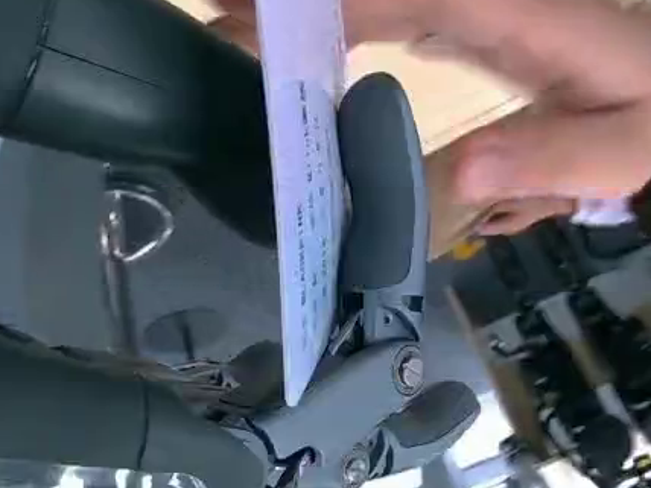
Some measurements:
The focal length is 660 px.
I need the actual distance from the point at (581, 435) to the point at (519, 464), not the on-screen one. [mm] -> 182 mm
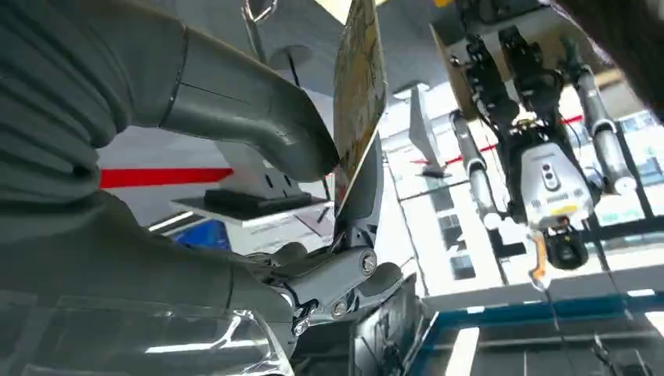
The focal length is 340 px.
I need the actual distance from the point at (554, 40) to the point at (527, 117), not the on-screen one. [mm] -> 435 mm
